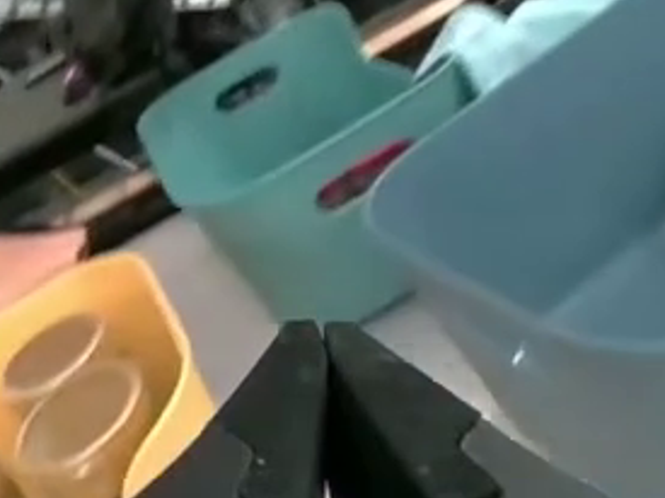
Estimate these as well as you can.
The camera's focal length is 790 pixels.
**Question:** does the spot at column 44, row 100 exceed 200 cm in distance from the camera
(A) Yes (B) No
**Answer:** B

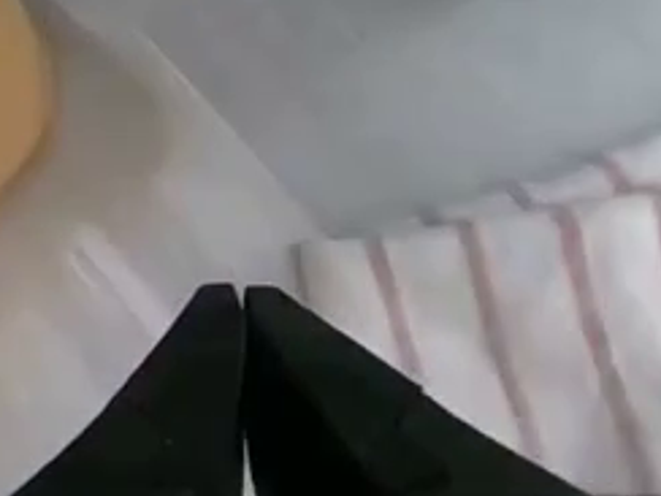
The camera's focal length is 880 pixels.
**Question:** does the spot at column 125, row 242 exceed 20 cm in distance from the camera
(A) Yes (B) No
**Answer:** A

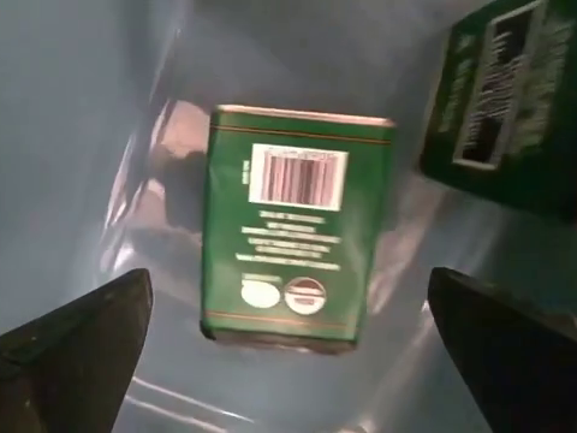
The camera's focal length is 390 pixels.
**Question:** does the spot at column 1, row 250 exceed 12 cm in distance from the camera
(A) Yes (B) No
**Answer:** A

